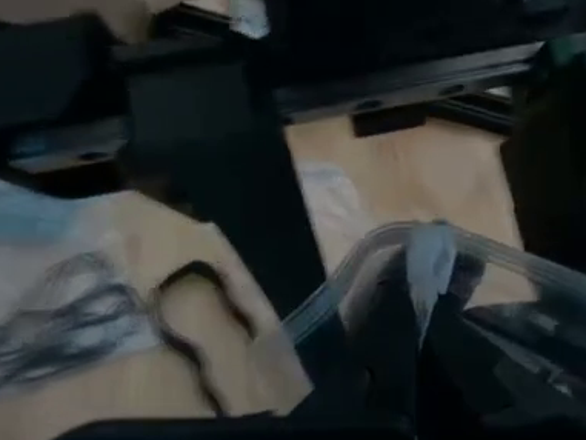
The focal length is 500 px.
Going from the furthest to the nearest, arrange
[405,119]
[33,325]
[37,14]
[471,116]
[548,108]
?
[471,116], [37,14], [33,325], [405,119], [548,108]

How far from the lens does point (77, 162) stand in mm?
115

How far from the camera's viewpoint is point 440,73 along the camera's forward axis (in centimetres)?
10.9

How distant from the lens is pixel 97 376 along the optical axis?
0.330m

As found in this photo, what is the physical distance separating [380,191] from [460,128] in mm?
215

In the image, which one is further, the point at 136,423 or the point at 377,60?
the point at 377,60

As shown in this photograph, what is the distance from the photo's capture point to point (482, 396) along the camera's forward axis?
0.061m

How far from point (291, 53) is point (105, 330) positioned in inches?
11.53

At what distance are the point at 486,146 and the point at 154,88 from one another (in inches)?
24.98

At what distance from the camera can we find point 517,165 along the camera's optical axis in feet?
0.422

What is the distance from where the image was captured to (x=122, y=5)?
1.331ft

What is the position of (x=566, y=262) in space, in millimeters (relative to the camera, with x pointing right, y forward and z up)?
(63, 107, -10)

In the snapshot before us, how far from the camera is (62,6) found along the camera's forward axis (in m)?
0.403

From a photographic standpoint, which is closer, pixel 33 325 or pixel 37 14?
pixel 33 325

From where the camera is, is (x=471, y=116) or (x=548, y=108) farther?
(x=471, y=116)

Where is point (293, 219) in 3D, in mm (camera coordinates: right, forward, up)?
(0, 95, 0)

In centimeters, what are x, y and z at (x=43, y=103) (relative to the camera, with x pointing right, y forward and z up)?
(-4.0, 8.9, 1.9)

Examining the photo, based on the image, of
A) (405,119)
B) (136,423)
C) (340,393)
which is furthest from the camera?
(405,119)

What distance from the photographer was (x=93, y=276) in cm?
36.9

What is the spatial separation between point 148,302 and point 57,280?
0.194 feet

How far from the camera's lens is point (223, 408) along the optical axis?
0.337 meters

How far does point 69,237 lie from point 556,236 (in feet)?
1.145

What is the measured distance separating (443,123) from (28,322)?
1.720ft
